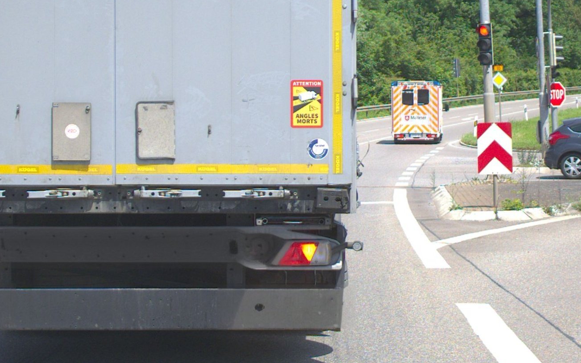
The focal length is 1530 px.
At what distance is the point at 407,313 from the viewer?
11.9 meters

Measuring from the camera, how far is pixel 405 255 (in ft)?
54.8

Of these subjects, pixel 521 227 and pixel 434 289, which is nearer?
pixel 434 289

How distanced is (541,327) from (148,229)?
3.70 m

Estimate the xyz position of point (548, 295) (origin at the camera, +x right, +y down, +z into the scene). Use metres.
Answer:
(2.19, 0.96, 13.07)

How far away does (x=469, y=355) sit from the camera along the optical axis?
9689 mm

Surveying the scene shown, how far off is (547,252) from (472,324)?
6078mm

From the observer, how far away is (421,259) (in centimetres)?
1626

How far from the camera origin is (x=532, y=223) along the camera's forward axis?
70.5 feet

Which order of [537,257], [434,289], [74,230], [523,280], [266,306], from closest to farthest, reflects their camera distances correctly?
[266,306] < [74,230] < [434,289] < [523,280] < [537,257]

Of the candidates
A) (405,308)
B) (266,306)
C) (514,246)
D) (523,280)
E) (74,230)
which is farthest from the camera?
(514,246)

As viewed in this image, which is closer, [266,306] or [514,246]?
[266,306]

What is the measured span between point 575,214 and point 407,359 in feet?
43.2

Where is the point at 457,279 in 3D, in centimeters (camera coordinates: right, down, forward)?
(156, 92, 1437)

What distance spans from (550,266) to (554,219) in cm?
644

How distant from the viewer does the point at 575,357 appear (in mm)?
9704

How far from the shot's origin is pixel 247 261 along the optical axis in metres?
8.34

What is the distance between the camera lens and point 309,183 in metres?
8.02

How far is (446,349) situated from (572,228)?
34.8 ft

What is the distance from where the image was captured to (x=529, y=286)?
1378 cm

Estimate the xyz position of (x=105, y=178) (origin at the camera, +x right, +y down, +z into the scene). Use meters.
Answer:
(-0.97, -0.02, 7.98)

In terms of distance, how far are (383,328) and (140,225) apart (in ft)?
6.55

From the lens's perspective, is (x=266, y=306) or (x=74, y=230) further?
(x=74, y=230)
